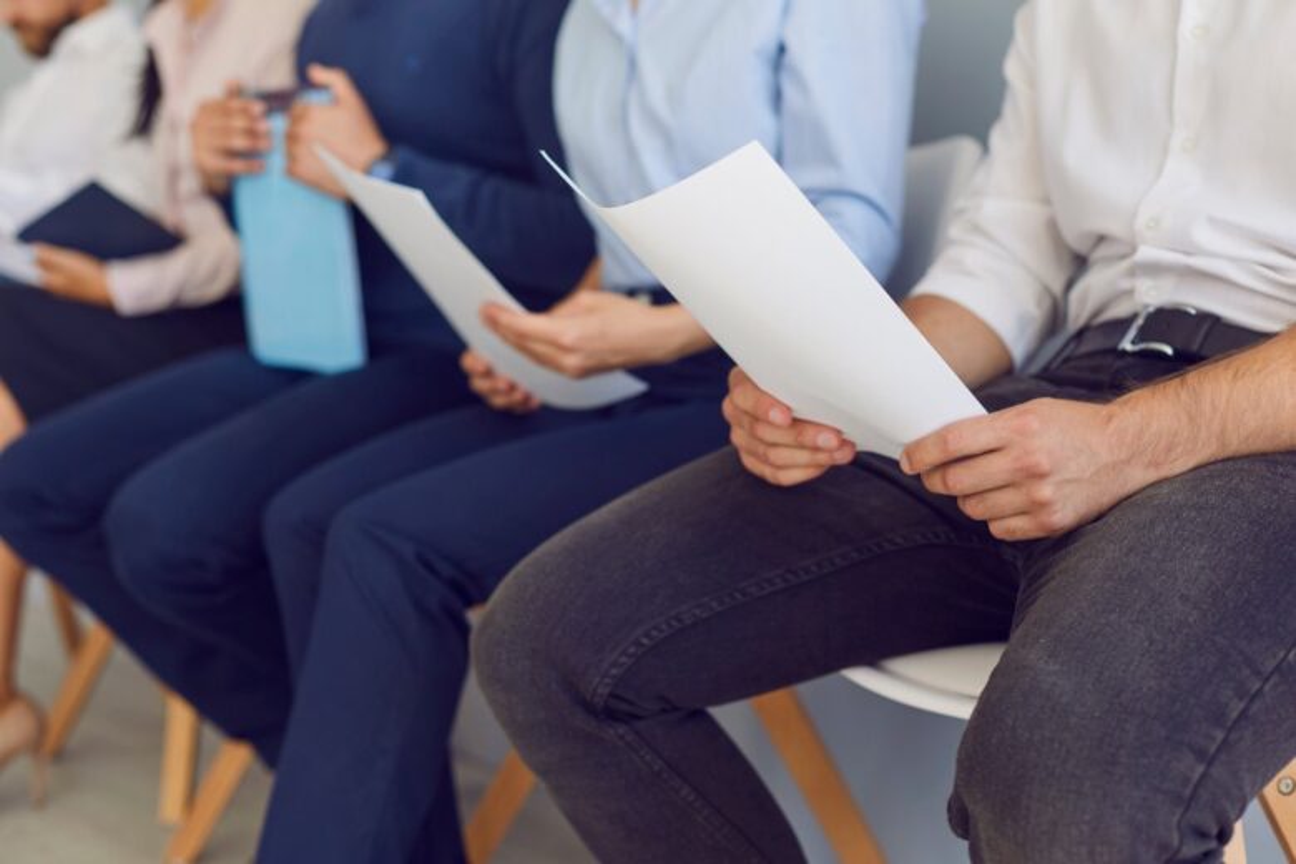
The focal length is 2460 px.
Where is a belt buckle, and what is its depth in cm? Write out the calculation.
Pixel: (1138, 331)
Opposite edges: (1122, 353), (1190, 306)
Span in the image = √((1190 − 1122)² + (353 − 306)²) = 83 px
Physical span ≈ 6.1 cm
Distance = focal length × physical span ÷ span in the image = 2460 × 6.1 ÷ 83 = 180.8 cm
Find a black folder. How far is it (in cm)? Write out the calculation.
Pixel: (100, 226)
Opposite edges: (24, 228), (180, 240)
Span in the image = √((180 − 24)² + (240 − 228)²) = 156 px
Physical span ≈ 18.1 cm
Distance = focal length × physical span ÷ span in the image = 2460 × 18.1 ÷ 156 = 285.4 cm
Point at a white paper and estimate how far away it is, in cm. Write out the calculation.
Pixel: (793, 303)
Opposite edges: (550, 160), (936, 429)
Span in the image = √((936 − 550)² + (429 − 160)²) = 470 px
Physical span ≈ 30.5 cm
Distance = focal length × physical span ÷ span in the image = 2460 × 30.5 ÷ 470 = 159.6 cm
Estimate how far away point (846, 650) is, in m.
1.792
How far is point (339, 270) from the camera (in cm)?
251.9
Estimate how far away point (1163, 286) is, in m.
1.849
